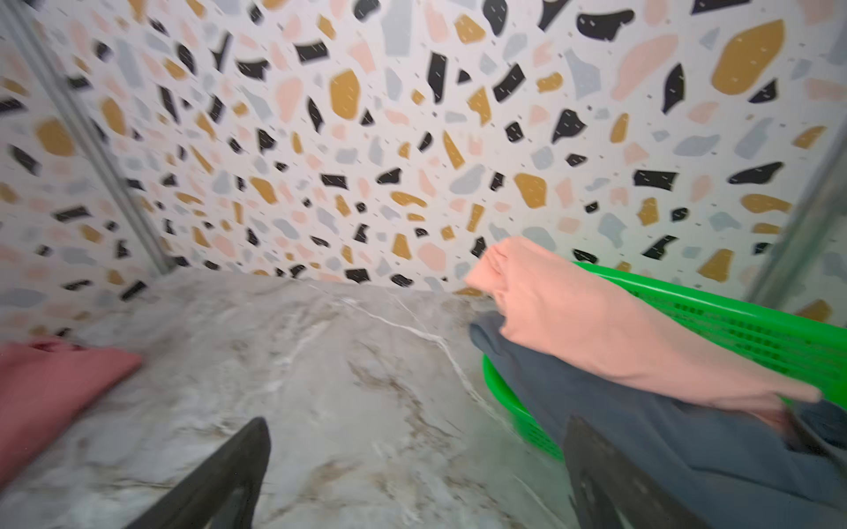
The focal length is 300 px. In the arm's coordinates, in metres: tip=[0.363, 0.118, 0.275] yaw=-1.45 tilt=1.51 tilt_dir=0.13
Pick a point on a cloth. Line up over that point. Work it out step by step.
Cloth: pixel (571, 316)
Spot straight below the gripper: below the picture
Gap right in the picture ~ 0.143 m
Gap up in the picture ~ 0.169 m
Picture right, in the arm's axes = (cos(yaw), sin(yaw)) = (cos(-1.45), sin(-1.45)) = (0.121, -0.993)
Picture up, in the arm's axes = (-sin(yaw), cos(yaw)) = (0.993, 0.121)
Move = gap right * picture right + gap up * picture up = 0.143 * (0.121, -0.993) + 0.169 * (0.993, 0.121) = (0.185, -0.122) m
New position = tip + move = (0.363, 0.118) + (0.185, -0.122) = (0.548, -0.004) m
Length of the move = sqrt(0.185**2 + (-0.122)**2) = 0.222 m
Lined up to begin with (within 0.02 m)? 0.222 >= 0.02, so no
